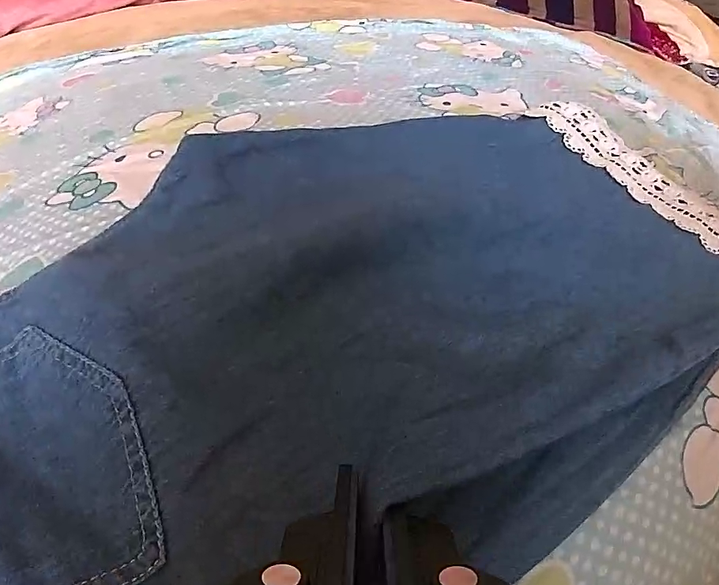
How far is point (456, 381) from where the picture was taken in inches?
5.96

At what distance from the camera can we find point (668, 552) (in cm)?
12.3

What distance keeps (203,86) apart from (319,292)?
0.861 ft

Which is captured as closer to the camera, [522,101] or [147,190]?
[147,190]

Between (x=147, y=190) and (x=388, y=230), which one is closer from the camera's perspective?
(x=388, y=230)

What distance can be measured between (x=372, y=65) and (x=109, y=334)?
0.349m

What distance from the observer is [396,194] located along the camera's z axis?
0.222 meters

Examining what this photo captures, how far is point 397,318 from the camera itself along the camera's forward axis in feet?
0.558

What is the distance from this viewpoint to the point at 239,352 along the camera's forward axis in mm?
152

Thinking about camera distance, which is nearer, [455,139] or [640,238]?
[640,238]

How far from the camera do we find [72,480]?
115 millimetres

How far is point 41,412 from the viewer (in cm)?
12.7

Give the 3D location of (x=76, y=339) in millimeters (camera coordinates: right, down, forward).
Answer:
(-98, 13, 147)

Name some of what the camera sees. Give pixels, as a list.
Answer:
- white lace cuff [672, 190]

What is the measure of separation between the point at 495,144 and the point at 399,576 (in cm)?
26.0

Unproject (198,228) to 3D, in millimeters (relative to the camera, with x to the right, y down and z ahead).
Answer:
(-67, -28, 196)

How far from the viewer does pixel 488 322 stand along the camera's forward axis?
0.565 feet

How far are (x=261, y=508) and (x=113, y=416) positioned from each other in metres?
0.054
